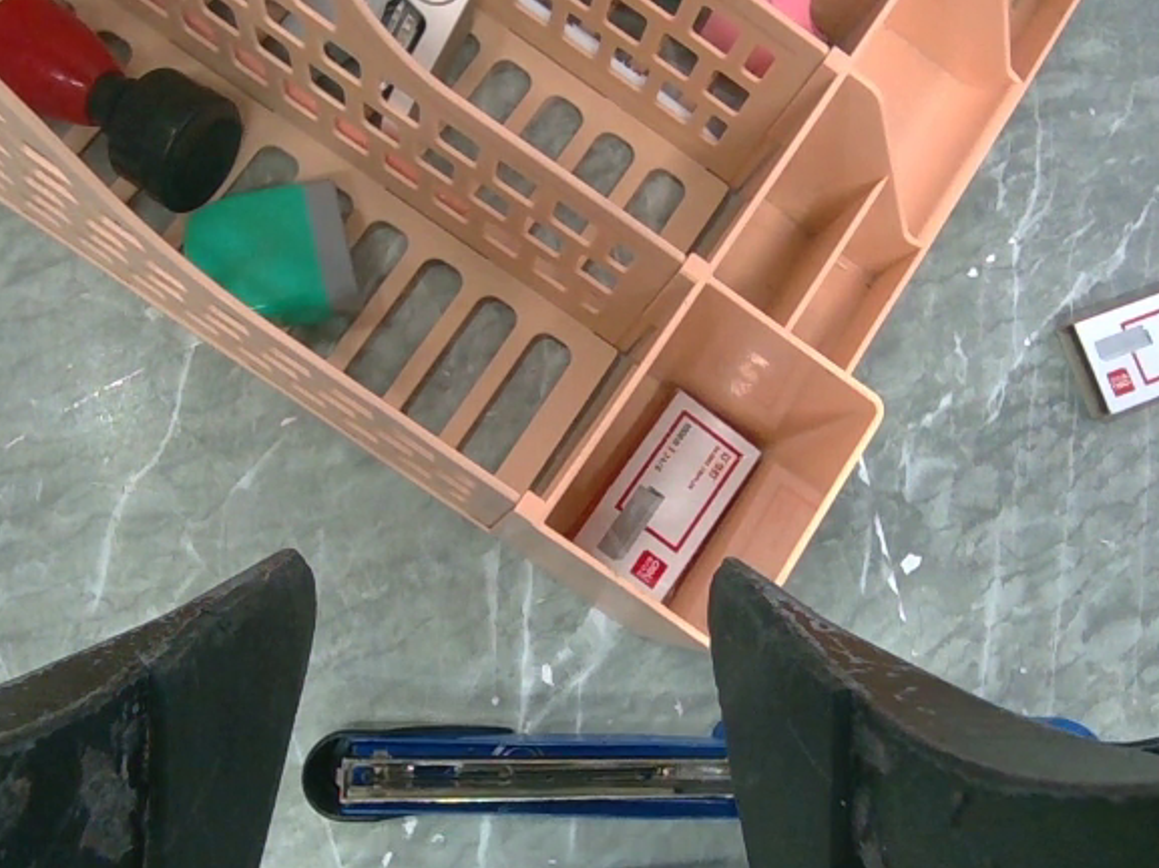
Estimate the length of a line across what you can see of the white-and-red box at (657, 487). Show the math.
Real span: about 3.7 cm
Endpoints: (625, 465), (713, 525)
Span in the image = sqrt((713 - 625)^2 + (525 - 465)^2) = 107 px
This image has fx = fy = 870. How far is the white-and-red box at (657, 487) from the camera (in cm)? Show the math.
Depth = focal length * real span / span in the image = 870 * 3.7 / 107 = 30.1 cm
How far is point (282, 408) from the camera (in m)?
0.302
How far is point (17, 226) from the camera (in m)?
0.297
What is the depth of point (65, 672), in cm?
9.2
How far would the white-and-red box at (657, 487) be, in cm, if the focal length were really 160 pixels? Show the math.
Depth = focal length * real span / span in the image = 160 * 3.7 / 107 = 5.5 cm
